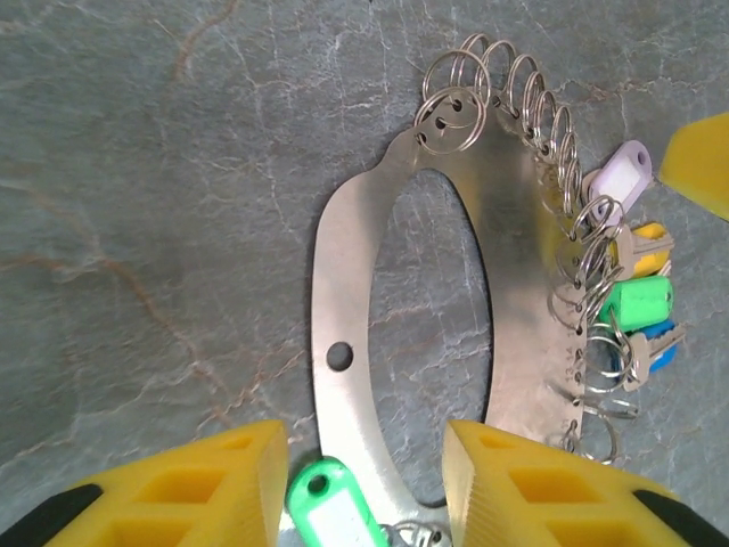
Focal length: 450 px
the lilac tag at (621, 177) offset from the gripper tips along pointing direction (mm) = 128
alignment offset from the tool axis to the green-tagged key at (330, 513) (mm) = left: 10; down: 49
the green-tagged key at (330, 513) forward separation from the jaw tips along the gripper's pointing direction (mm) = 19
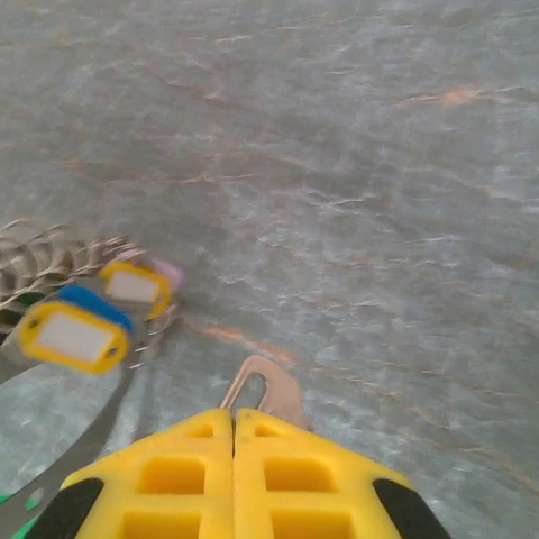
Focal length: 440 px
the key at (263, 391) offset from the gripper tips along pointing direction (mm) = 102
